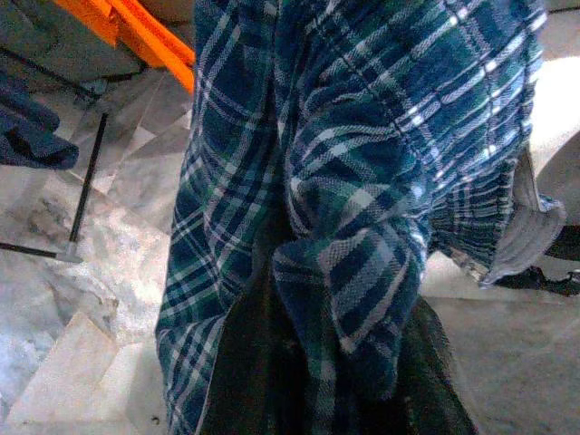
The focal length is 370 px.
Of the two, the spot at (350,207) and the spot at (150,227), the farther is the spot at (150,227).
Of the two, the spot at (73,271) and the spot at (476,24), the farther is the spot at (73,271).
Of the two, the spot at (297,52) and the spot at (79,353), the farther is the spot at (79,353).
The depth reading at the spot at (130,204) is 106.9 centimetres.
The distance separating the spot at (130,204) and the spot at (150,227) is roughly 11.8 centimetres.
